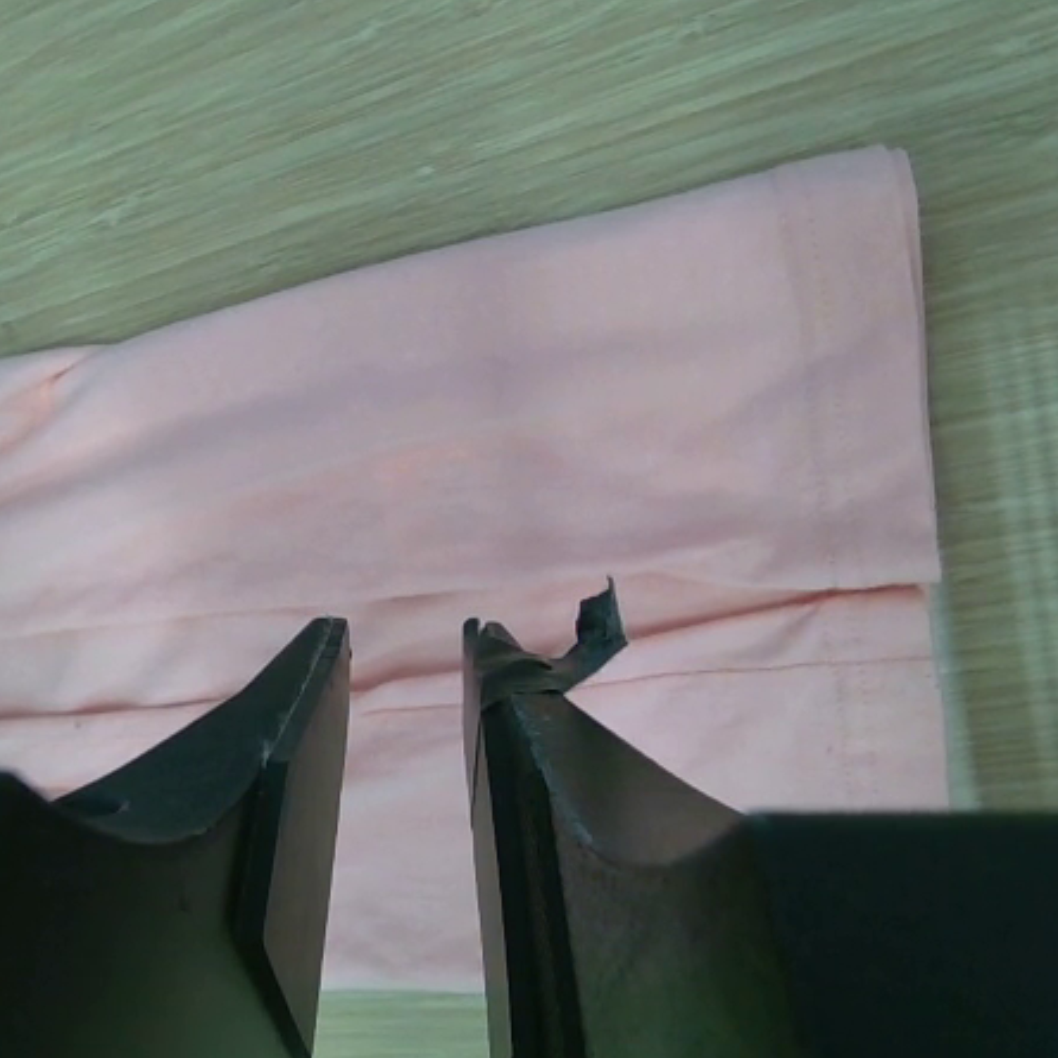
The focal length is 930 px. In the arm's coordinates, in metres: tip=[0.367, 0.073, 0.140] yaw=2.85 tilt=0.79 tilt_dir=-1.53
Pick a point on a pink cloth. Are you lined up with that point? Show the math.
Pink cloth: at (17, 564)
Going straight down, the gripper lands at: (545, 536)
Gap right in the picture: about -0.182 m
Gap up in the picture: about -0.018 m
Picture right, in the arm's axes = (cos(yaw), sin(yaw)) = (cos(2.85), sin(2.85)) = (-0.958, 0.287)
Picture up, in the arm's axes = (-sin(yaw), cos(yaw)) = (-0.287, -0.958)
Move = gap right * picture right + gap up * picture up = -0.182 * (-0.958, 0.287) + (-0.018) * (-0.287, -0.958) = (0.180, -0.035) m
New position = tip + move = (0.367, 0.073) + (0.180, -0.035) = (0.547, 0.038) m
Length of the move = sqrt(0.180^2 + (-0.035)^2) = 0.183 m
Lined up (within 0.02 m)? 0.183 >= 0.02, so no
